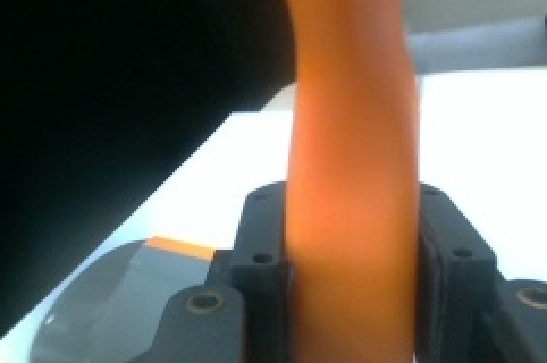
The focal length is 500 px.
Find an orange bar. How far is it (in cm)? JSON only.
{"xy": [352, 173], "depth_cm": 8.0}
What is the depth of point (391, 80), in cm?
7.9
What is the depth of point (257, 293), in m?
0.076
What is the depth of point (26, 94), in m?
1.081
